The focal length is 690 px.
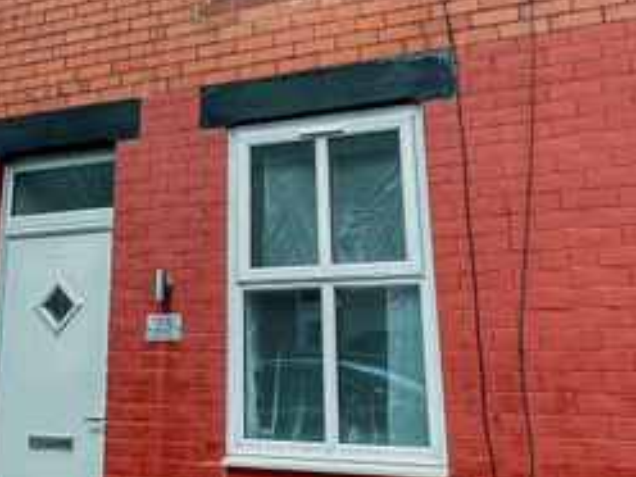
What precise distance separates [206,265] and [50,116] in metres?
1.57

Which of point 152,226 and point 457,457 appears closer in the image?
point 457,457

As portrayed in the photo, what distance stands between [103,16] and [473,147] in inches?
103

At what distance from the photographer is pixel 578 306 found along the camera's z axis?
3.31 meters

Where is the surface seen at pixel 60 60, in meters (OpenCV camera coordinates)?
(-1.76, -1.22, 4.48)

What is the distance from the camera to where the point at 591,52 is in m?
3.44

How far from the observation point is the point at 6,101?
180 inches

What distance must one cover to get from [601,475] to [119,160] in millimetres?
3080

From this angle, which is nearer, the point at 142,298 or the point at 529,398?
the point at 529,398

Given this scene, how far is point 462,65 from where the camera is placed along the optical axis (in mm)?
3624

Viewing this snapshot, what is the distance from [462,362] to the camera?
3432 millimetres

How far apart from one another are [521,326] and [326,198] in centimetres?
120

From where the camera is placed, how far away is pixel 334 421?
3684 millimetres

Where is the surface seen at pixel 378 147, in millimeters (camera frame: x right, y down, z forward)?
(325, -518, 3805)

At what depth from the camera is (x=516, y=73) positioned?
3.53 m

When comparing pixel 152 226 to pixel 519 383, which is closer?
pixel 519 383

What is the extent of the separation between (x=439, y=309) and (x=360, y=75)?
1.32 meters

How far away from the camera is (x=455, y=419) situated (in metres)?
3.41

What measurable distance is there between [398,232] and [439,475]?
1.18 m

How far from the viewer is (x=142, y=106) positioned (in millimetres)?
4224

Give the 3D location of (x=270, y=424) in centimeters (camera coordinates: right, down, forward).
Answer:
(-27, 99, 385)
